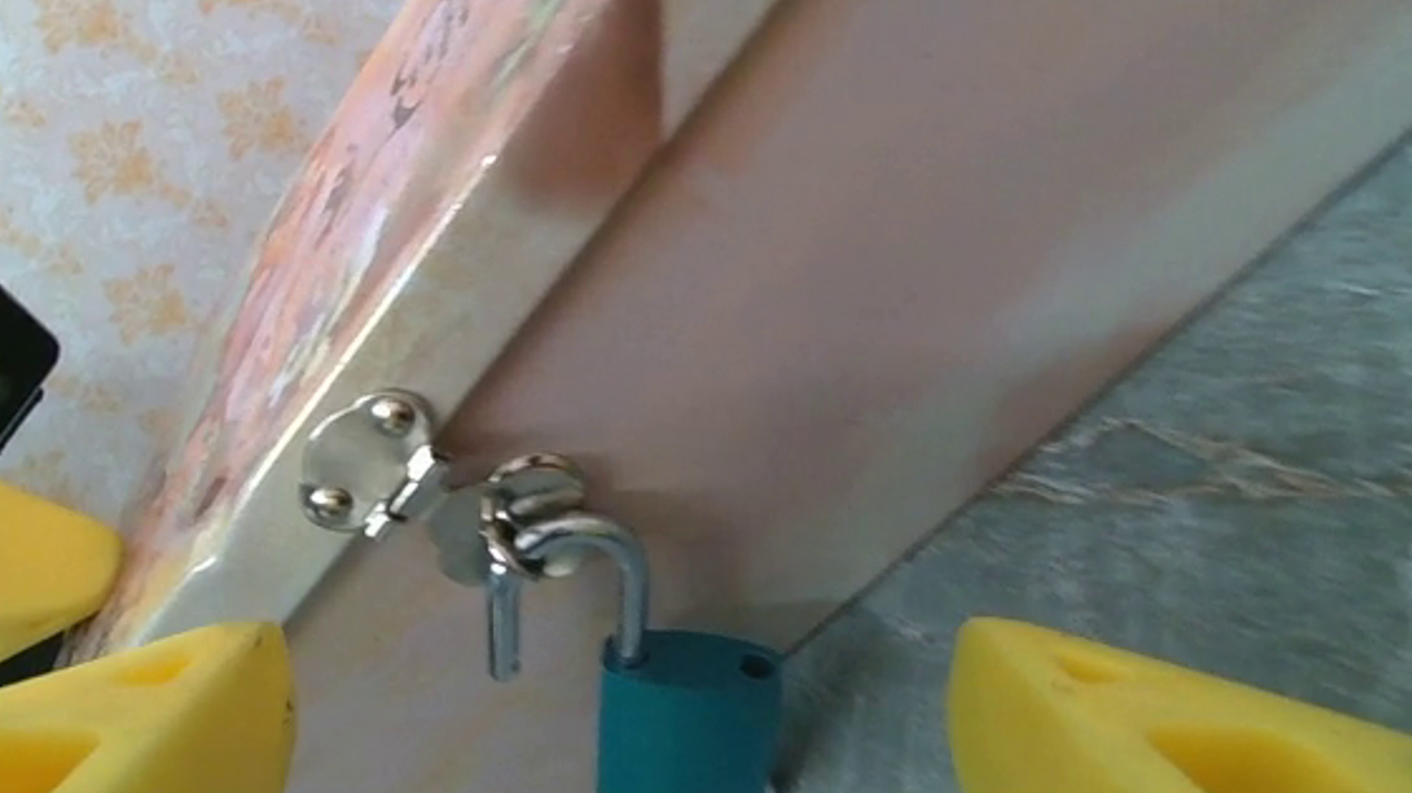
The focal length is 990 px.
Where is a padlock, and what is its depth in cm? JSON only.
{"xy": [688, 733], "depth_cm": 12.9}
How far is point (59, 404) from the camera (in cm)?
63.6
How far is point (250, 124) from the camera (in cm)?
65.9
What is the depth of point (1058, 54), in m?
0.104
